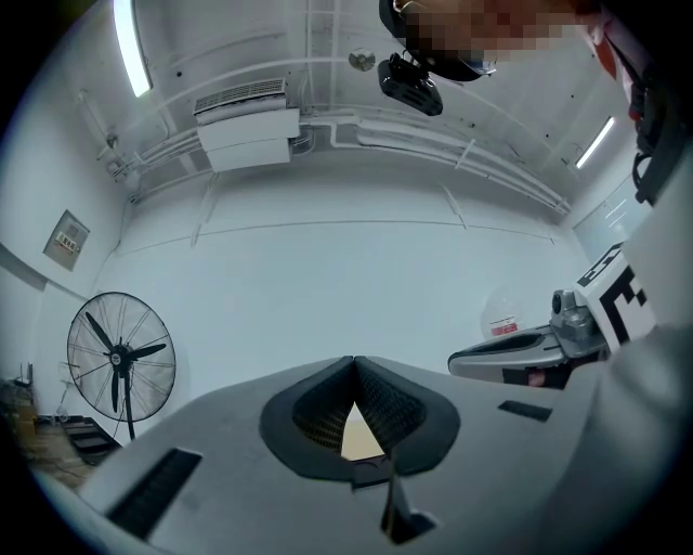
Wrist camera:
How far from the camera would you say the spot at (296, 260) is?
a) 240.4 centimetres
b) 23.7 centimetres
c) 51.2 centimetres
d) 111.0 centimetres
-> d
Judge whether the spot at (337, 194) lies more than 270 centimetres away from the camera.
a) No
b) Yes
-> a
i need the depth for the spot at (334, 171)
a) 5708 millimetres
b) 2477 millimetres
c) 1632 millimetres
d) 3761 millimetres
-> c
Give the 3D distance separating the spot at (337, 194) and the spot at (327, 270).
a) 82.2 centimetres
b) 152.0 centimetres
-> a
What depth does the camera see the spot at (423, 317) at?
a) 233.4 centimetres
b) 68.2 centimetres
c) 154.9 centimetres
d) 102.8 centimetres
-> d
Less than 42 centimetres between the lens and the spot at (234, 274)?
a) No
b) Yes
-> a
